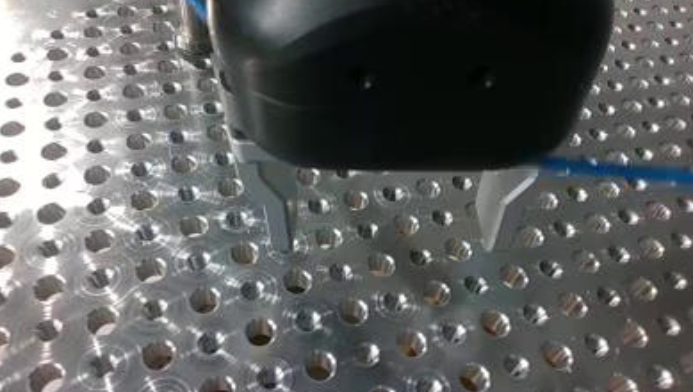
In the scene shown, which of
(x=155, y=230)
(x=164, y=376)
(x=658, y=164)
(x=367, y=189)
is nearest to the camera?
(x=164, y=376)

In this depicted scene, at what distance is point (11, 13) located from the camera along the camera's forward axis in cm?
24.2

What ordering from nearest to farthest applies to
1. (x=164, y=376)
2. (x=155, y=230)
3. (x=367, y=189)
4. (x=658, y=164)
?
1. (x=164, y=376)
2. (x=155, y=230)
3. (x=367, y=189)
4. (x=658, y=164)

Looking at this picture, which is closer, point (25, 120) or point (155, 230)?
point (155, 230)

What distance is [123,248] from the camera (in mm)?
173

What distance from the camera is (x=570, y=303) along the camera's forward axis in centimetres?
17.7

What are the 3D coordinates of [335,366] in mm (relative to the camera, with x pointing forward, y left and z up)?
(155, 3, -49)

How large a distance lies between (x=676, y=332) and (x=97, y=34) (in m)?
0.254

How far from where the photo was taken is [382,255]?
181mm

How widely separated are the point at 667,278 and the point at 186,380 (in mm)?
163

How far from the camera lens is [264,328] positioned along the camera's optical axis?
0.534ft

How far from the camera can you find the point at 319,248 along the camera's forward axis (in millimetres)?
180

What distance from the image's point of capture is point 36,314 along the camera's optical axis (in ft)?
0.510

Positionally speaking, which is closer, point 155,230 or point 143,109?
point 155,230

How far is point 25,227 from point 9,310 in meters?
0.030

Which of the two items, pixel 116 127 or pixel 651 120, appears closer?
pixel 116 127

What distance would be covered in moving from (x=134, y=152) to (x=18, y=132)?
42 mm

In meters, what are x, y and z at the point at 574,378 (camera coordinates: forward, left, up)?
(0.160, -0.068, -0.054)

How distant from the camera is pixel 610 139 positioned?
0.231 meters

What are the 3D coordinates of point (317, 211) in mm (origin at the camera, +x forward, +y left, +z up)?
(191, 10, -5)

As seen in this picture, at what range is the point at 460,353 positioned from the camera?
0.529ft

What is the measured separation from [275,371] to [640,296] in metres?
0.124

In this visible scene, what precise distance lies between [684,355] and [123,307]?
0.173 m
